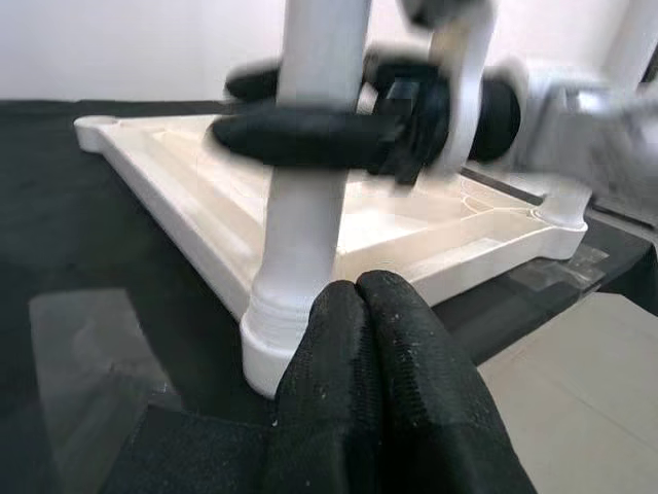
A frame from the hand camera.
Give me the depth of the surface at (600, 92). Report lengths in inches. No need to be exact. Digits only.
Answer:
7
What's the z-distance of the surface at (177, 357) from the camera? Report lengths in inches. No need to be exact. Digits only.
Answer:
9
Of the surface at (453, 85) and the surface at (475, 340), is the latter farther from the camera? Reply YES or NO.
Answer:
YES
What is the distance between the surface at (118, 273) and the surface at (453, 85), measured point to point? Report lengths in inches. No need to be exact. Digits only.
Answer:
10
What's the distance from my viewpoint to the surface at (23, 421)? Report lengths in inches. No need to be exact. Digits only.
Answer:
7
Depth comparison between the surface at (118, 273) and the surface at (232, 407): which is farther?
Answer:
surface at (118, 273)
